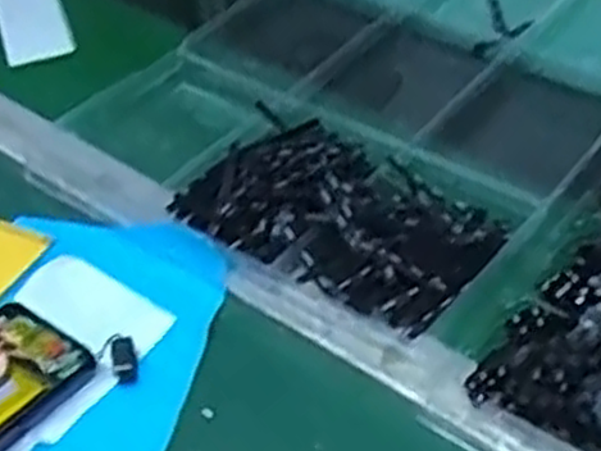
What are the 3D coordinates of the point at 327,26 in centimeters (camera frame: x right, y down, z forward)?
(2.3, -16.8, 81.3)

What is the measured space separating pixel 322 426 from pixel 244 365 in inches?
2.39

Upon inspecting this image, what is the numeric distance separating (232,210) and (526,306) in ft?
0.594

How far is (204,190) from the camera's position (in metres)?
0.581

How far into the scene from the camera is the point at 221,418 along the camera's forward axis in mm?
484

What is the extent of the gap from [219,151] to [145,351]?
6.00 inches

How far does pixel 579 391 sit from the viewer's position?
44.0 cm

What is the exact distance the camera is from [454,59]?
2.424 feet

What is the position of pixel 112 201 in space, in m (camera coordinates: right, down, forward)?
(-0.121, -0.014, 0.612)

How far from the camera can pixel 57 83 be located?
2.526 ft

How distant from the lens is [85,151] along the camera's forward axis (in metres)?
0.639

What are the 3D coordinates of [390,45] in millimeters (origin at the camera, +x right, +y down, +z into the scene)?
(70, -138, 738)

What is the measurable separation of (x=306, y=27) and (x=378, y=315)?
361 millimetres

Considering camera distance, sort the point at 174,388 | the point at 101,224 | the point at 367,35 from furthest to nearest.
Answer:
the point at 367,35 → the point at 101,224 → the point at 174,388

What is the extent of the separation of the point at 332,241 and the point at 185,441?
0.140 meters

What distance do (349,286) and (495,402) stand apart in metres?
0.111

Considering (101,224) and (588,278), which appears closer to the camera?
(588,278)

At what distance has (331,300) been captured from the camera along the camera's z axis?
1.692 feet

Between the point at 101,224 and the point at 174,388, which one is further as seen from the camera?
the point at 101,224

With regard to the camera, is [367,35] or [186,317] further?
[367,35]

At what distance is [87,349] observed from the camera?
0.500 meters

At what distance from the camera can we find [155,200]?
1.934 feet

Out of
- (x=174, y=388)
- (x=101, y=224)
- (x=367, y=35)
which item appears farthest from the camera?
(x=367, y=35)
